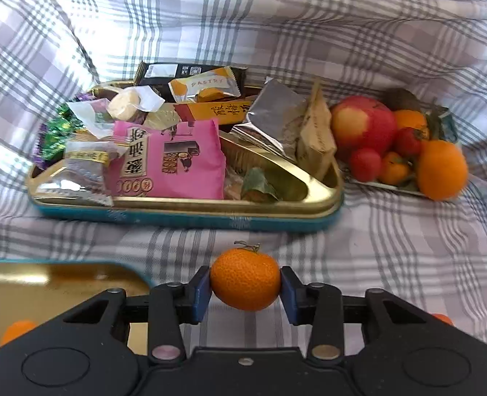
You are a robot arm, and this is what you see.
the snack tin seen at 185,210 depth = 200 millimetres
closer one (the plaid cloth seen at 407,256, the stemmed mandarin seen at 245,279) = the stemmed mandarin
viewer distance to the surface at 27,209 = 204 millimetres
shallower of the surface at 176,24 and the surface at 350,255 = the surface at 350,255
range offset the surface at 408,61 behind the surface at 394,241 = 51 millimetres
